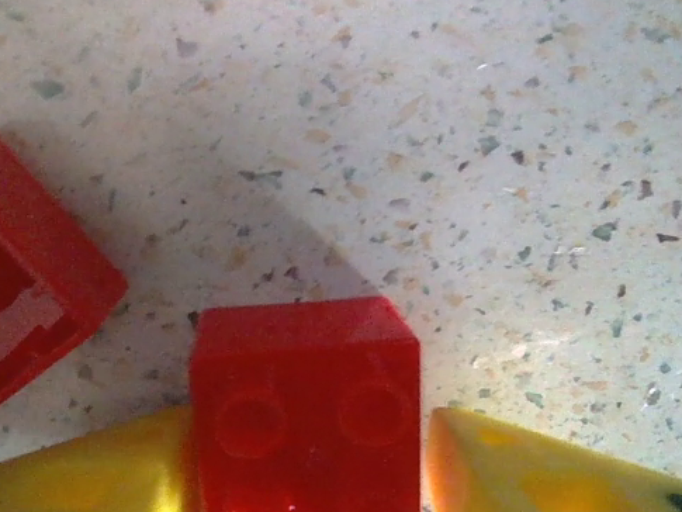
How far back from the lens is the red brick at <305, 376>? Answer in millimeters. roughly 74 millimeters
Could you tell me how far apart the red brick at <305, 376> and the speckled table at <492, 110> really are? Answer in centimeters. roughly 5 centimeters
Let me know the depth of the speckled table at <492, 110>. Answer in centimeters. roughly 9 centimeters
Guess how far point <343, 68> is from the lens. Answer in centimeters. roughly 8 centimeters
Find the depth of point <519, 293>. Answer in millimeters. roughly 97 millimeters
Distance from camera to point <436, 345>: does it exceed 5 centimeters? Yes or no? yes
